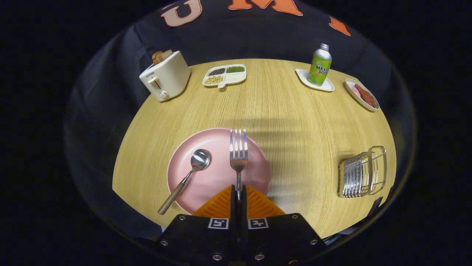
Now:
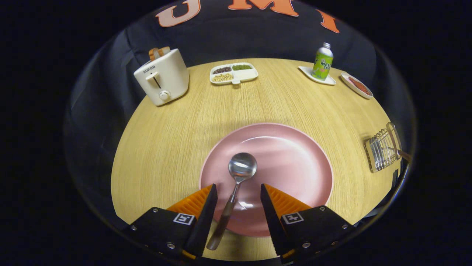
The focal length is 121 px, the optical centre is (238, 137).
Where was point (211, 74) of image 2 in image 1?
[206, 75]
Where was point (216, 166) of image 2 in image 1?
[183, 157]
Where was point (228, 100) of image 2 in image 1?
[211, 102]
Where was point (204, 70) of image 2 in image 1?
[204, 70]
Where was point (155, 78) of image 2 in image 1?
[155, 81]
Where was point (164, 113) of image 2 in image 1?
[163, 109]
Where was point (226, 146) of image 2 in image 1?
[193, 142]
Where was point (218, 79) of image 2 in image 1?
[210, 81]
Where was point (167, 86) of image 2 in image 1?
[166, 87]
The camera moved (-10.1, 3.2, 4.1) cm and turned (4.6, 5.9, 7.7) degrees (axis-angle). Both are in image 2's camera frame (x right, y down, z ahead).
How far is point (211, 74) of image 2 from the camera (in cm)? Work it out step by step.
Match in image 1: (206, 75)
Lens distortion: too large to triangulate
Depth by eye ≈ 36.0 cm
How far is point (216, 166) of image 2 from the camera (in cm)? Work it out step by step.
Match in image 1: (183, 157)
Lens distortion: too large to triangulate
Depth by eye ≈ 18.5 cm
